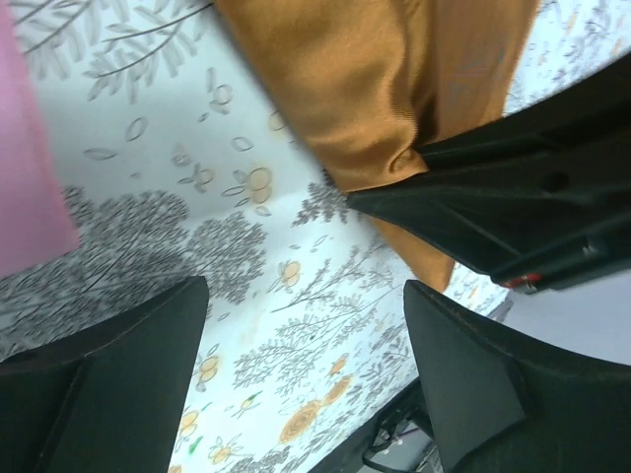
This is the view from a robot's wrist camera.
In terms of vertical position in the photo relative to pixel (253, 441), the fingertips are further up.
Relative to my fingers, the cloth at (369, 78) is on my right.
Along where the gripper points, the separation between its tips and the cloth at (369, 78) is 0.038 m.
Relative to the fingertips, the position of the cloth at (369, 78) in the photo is higher.
